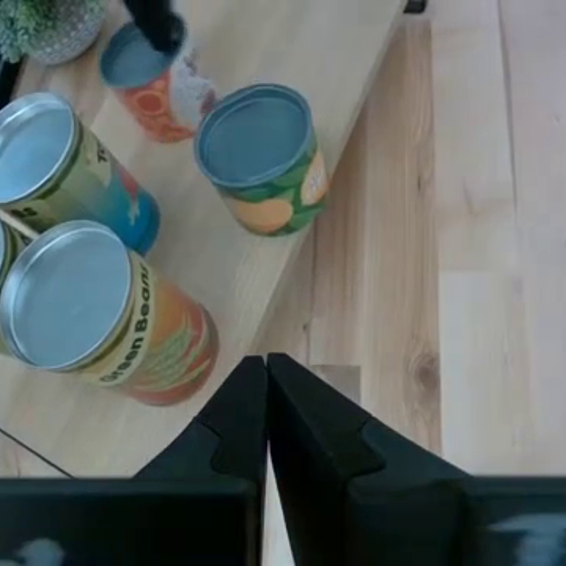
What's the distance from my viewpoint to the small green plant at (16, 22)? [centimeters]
42.3 cm
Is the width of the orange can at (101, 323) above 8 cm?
no
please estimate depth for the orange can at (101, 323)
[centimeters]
20.4 cm
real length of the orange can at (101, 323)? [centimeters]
11.4 cm
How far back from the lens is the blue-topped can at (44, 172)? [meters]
0.253 m
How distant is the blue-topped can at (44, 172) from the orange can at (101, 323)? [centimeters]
9.6 cm
